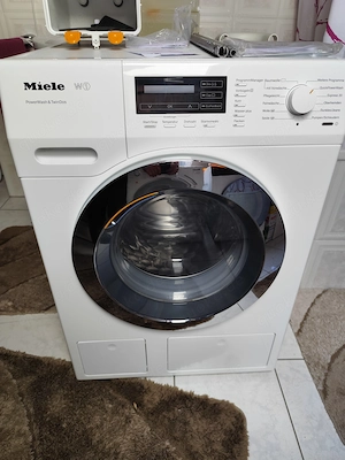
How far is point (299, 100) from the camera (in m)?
0.51
